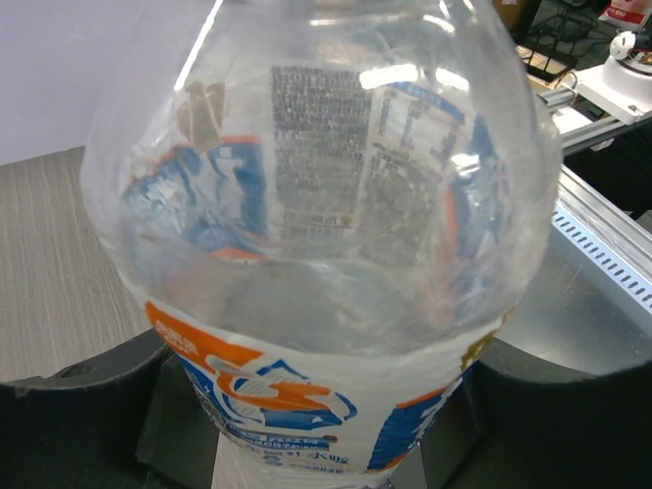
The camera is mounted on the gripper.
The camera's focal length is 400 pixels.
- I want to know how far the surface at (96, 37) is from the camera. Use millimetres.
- approximately 588 millimetres
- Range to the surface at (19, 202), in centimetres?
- approximately 56.5 centimetres
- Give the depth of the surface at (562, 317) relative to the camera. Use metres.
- approximately 0.503 metres
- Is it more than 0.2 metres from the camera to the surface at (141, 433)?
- no
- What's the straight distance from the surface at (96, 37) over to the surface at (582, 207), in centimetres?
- approximately 79.0 centimetres
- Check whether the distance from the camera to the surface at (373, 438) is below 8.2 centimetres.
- yes
